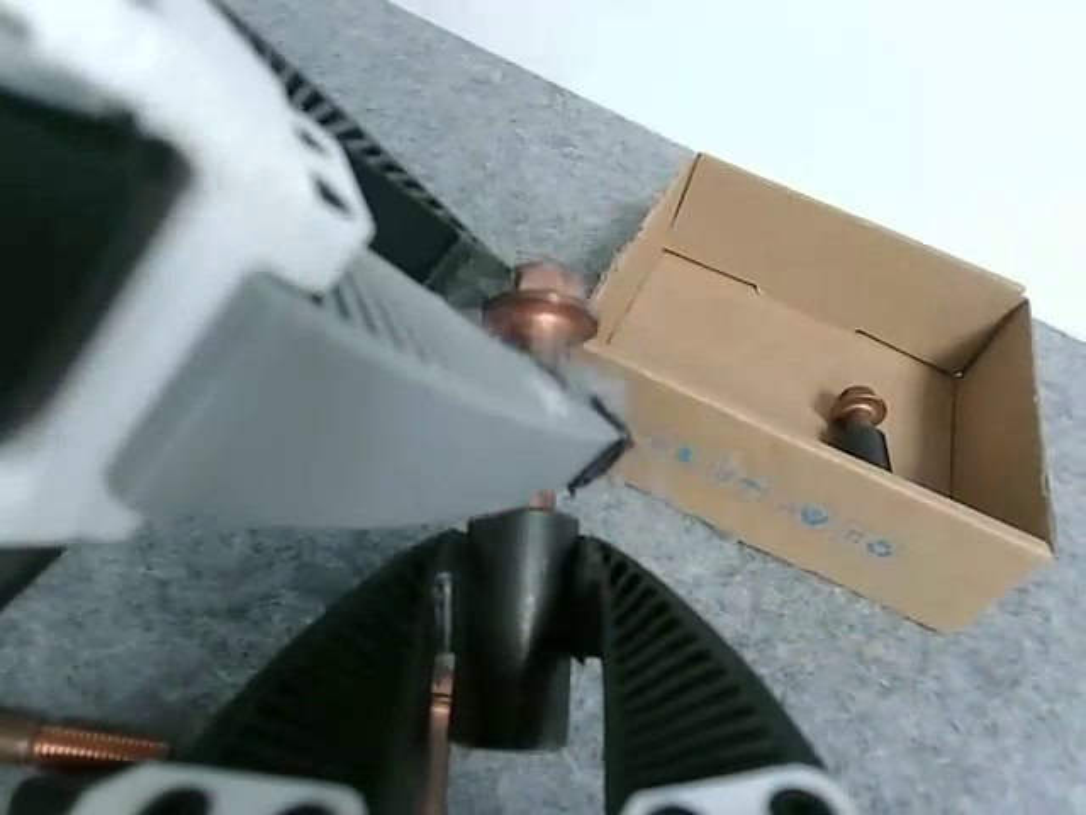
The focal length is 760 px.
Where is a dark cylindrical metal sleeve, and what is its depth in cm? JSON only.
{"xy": [511, 700], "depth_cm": 11.4}
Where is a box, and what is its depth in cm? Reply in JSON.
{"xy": [752, 301], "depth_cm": 35.6}
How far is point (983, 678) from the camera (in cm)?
24.0
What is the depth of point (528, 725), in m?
0.114
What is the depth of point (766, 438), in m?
0.230
